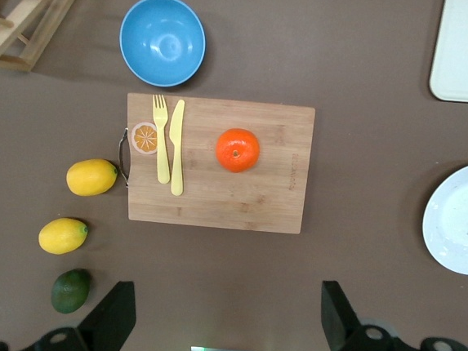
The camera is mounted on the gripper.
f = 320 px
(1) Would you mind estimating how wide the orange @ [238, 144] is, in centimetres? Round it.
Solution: Approximately 7 cm.
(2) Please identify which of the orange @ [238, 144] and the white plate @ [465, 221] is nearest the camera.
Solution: Going with the orange.
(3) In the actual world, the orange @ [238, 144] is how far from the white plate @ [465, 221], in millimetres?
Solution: About 460 mm.
